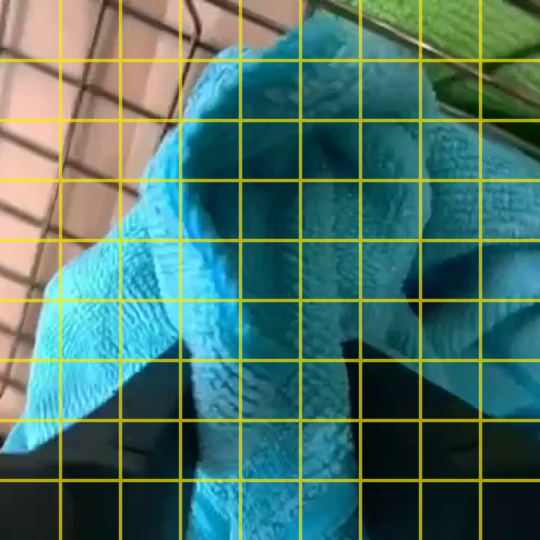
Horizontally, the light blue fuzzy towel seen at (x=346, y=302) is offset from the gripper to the right.
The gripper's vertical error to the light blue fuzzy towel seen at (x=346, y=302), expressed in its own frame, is 0.02m up.
